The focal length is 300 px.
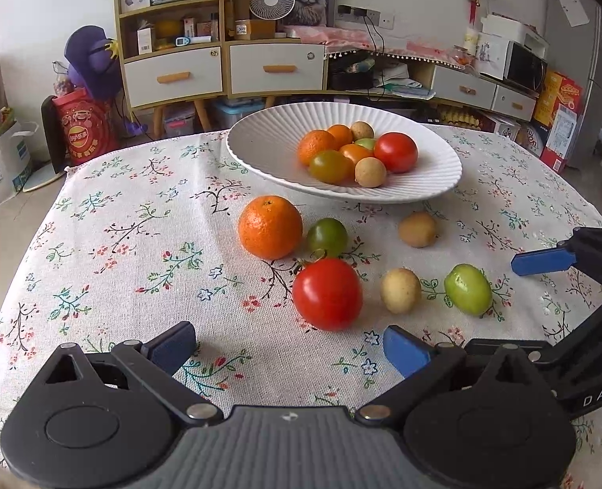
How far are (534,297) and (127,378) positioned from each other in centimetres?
25.6

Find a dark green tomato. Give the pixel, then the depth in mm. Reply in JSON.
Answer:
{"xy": [327, 237], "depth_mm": 179}

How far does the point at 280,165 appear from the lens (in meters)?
0.243

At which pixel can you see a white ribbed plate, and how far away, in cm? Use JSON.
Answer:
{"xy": [267, 146], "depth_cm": 25.8}

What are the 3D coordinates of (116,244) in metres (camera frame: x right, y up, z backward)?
(-0.140, 0.002, -0.193)

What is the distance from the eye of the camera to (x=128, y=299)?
15.9 cm

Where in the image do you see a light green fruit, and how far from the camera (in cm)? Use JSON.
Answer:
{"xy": [468, 289], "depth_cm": 15.1}

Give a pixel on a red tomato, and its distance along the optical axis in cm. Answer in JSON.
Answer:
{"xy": [327, 294], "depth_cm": 13.9}

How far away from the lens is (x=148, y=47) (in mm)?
767

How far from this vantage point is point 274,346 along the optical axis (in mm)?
144

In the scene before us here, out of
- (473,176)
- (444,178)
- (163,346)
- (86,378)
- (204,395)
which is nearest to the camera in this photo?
(86,378)

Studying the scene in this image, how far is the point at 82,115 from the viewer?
0.833 metres

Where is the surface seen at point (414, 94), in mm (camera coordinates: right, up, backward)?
(500, 659, -1102)

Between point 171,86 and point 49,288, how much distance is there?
38.52 inches

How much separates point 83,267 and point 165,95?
3.167 feet

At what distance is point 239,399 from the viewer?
0.400 ft

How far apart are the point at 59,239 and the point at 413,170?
0.322m

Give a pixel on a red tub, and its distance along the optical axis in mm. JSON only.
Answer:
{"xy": [87, 126], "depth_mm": 871}

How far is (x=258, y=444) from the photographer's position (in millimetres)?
45

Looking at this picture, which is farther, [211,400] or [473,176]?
[473,176]

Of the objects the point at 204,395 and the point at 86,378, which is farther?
the point at 204,395

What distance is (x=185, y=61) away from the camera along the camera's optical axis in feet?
2.719
